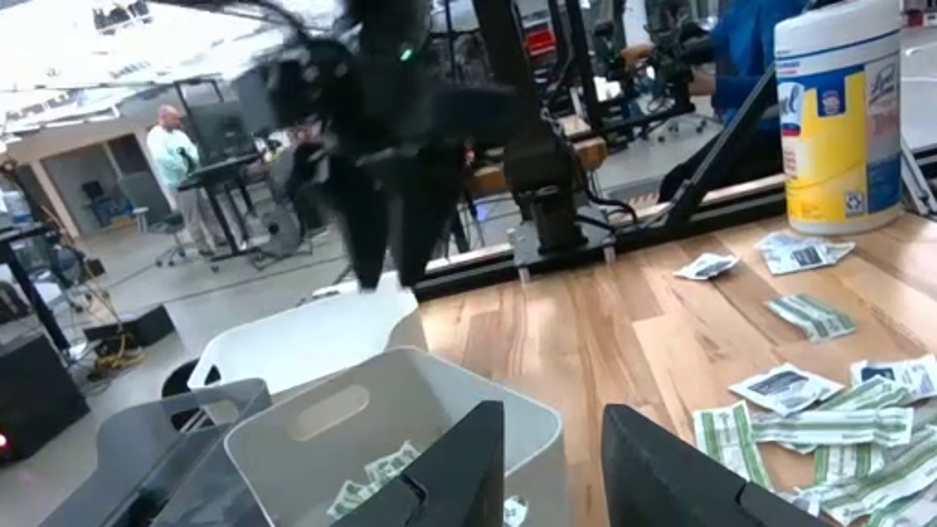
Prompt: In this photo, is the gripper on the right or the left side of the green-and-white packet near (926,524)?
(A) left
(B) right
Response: A

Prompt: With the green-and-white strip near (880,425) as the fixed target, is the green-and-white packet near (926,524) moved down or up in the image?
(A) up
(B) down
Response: A

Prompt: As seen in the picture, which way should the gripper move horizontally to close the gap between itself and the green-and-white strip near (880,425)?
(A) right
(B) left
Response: A

